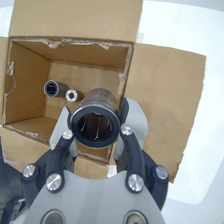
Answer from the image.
estimated 3D distance, the bearing seen at (104, 98) to the surface at (65, 162)	0.07 m
the bearing seen at (104, 98) z-depth	0.12 m
nearer to lens (the surface at (176, 6) / the surface at (15, 28))	the surface at (15, 28)
nearer to lens (the surface at (179, 72) / the surface at (65, 162))	the surface at (65, 162)
foreground pick, the surface at (43, 101) vs the surface at (160, 113)	the surface at (160, 113)
true distance the surface at (160, 113) to the surface at (15, 28)	0.37 m
depth to the surface at (212, 73)	0.31 m
